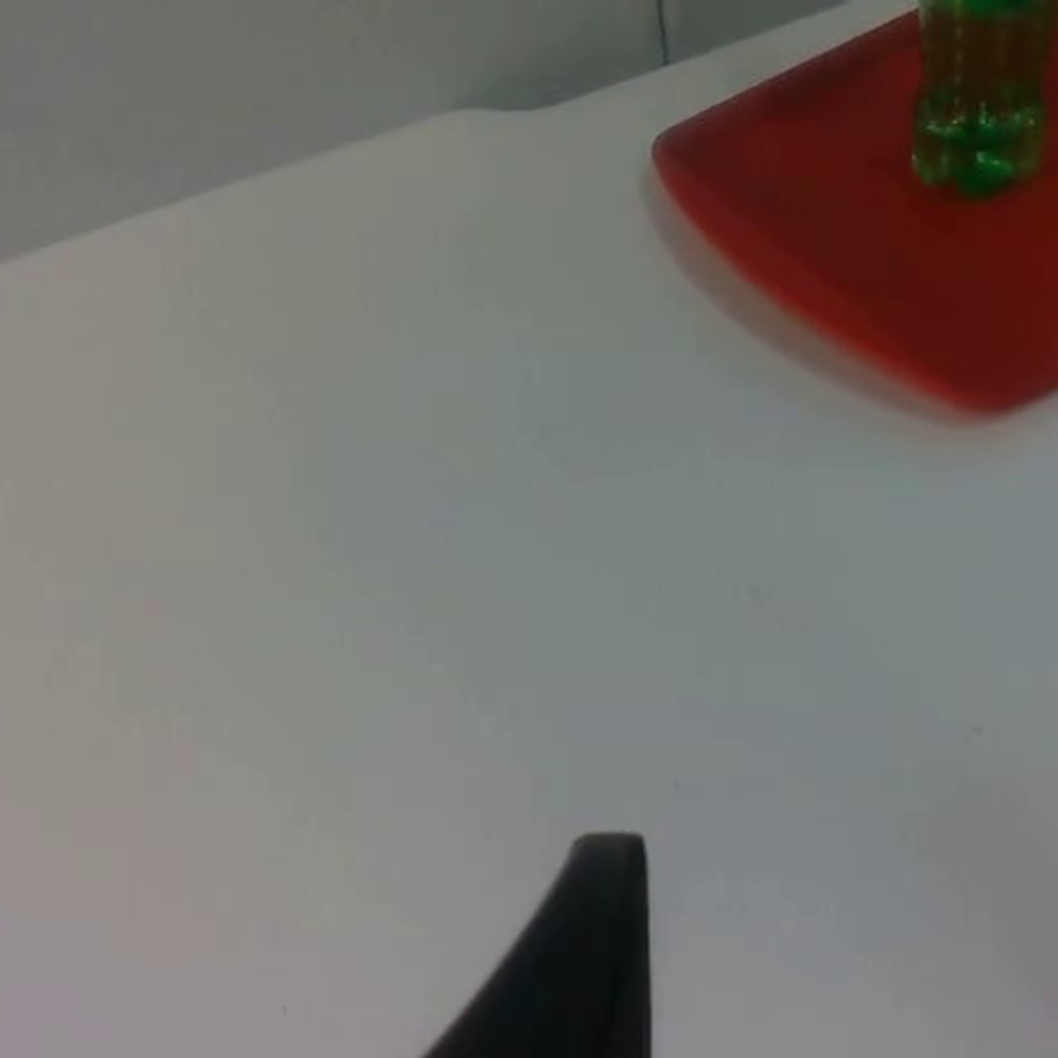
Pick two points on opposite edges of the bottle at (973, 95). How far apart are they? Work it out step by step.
True span ~ 5.6 cm
Edge pixels: (921, 92), (1044, 100)
Span in pixels = sqrt((1044 - 921)**2 + (100 - 92)**2) = 123 px
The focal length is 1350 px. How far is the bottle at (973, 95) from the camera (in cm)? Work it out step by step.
Distance from the camera = focal length * true span / span in pixels = 1350 * 5.6 / 123 = 61.5 cm
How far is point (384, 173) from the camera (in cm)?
71.7
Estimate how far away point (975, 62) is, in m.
0.60
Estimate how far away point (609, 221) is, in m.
0.67
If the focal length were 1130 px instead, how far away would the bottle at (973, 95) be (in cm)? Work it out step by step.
Distance from the camera = focal length * true span / span in pixels = 1130 * 5.6 / 123 = 51.4 cm
